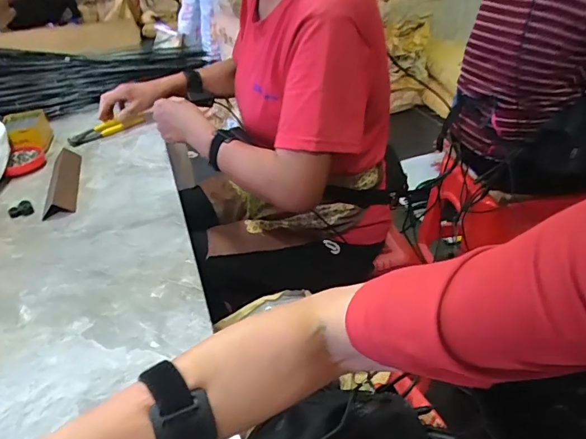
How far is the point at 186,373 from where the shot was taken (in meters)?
0.271

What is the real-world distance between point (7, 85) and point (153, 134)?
0.474 metres

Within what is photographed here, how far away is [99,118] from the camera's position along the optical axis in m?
0.958

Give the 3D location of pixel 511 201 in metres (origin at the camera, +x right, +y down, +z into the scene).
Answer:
(0.531, -0.043, 1.052)

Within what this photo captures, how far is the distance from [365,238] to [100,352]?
1.782 feet

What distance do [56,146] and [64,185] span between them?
0.678 ft

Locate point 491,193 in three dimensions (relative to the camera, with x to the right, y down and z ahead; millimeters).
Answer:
(475, -62, 1038)

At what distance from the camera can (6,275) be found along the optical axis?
0.567m

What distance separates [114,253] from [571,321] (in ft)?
1.770

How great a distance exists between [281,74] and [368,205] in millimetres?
332

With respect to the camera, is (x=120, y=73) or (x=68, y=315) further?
(x=120, y=73)

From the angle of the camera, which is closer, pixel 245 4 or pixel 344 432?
pixel 344 432

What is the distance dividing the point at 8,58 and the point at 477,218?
47.86 inches

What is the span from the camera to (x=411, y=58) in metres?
2.339

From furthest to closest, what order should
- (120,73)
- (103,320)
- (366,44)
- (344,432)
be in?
(120,73) → (366,44) → (344,432) → (103,320)

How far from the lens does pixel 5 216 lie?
69.4 cm

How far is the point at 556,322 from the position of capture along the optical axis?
0.211m

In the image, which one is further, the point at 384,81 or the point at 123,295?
the point at 384,81

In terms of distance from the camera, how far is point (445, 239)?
5.274ft

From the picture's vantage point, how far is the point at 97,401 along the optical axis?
0.418 metres

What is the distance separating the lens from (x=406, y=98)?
8.080 feet

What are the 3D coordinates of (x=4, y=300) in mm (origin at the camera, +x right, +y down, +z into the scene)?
(-354, 100, 532)

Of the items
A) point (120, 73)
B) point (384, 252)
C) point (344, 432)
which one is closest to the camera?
point (344, 432)
